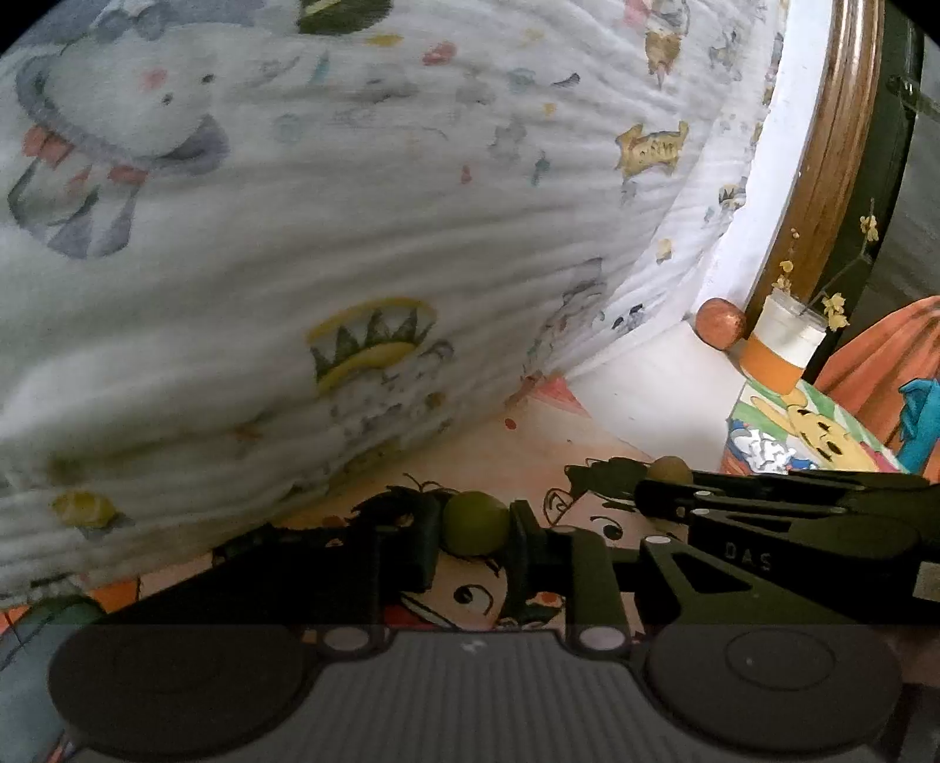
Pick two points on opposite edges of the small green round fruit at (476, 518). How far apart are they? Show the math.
Actual size ≈ 2.4 cm
Edges: (476, 491), (476, 556)
Size in the image = 556 − 491 = 65 px
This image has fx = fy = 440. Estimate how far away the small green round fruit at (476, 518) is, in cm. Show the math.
Depth = focal length × actual size / size in the image = 440 × 2.4 / 65 = 16.2 cm
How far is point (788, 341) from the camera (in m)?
0.38
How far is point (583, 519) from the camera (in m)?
0.20
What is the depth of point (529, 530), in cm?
11.7
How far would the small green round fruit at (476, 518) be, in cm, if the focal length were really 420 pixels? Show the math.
Depth = focal length × actual size / size in the image = 420 × 2.4 / 65 = 15.5 cm
